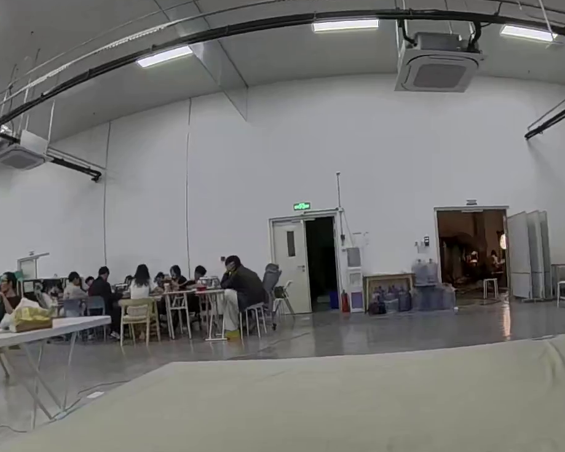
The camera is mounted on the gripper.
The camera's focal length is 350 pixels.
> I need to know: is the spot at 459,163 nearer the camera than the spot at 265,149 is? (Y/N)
Y.
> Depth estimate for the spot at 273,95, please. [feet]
Estimated at 24.4 ft.
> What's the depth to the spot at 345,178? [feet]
Approximately 22.6 ft.
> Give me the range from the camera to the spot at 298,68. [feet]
22.3 ft from the camera.
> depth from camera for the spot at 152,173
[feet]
Close to 23.9 ft.
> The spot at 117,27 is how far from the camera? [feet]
It's 16.8 ft away.
